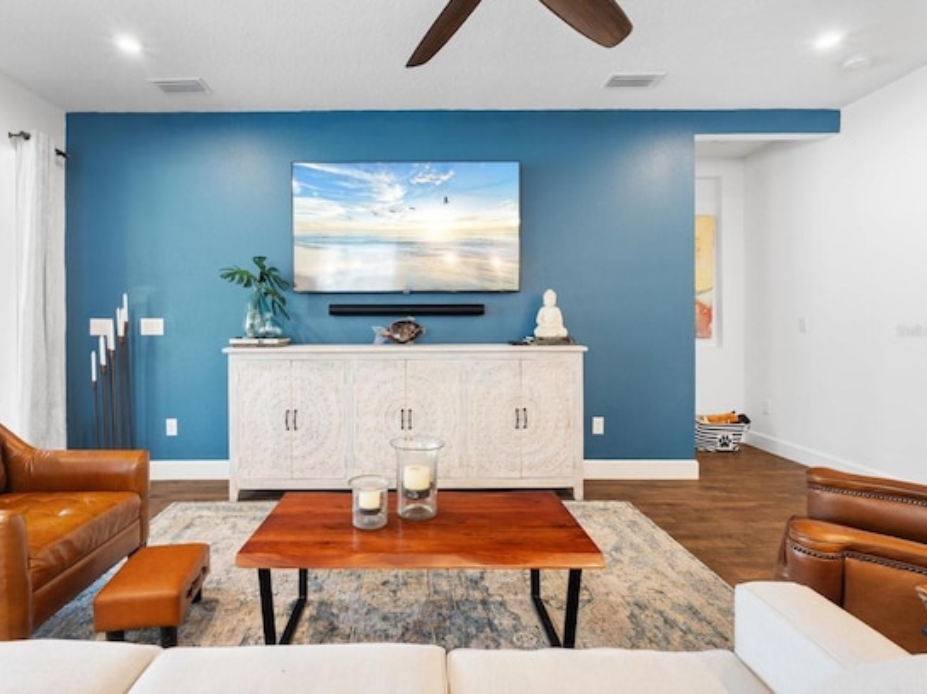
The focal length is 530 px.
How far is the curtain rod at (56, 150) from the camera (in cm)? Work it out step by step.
Edges: (8, 132), (69, 154)
True size ≈ 41.3 cm
Size in pixels = √((69 - 8)² + (154 - 132)²) = 65 px
Distance from the camera = focal length · true size / size in pixels = 530 · 41.3 / 65 = 336.8 cm
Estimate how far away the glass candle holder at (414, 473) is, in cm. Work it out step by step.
Edges: (416, 436), (416, 520)
True size ≈ 30.5 cm
Size in pixels = 520 - 436 = 84 px
Distance from the camera = focal length · true size / size in pixels = 530 · 30.5 / 84 = 192.4 cm
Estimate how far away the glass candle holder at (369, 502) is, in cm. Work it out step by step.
Edges: (368, 474), (368, 530)
True size ≈ 19.0 cm
Size in pixels = 530 - 474 = 56 px
Distance from the camera = focal length · true size / size in pixels = 530 · 19.0 / 56 = 179.8 cm
